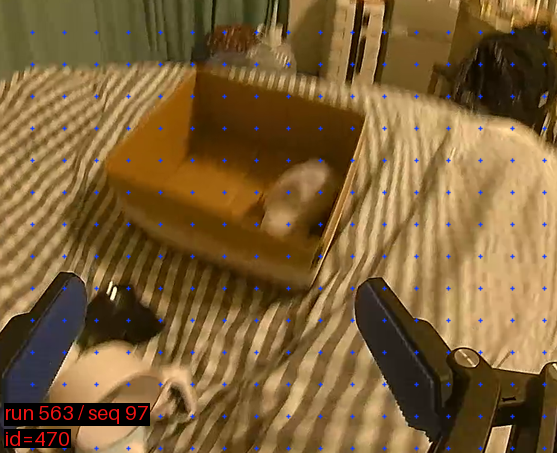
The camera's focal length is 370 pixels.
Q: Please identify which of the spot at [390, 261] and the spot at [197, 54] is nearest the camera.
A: the spot at [390, 261]
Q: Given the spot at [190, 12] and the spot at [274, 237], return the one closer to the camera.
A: the spot at [274, 237]
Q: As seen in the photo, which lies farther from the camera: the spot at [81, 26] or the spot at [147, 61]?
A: the spot at [147, 61]
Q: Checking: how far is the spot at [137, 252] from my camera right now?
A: 38.2 cm
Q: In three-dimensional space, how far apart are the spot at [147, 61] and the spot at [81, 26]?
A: 93.6 cm
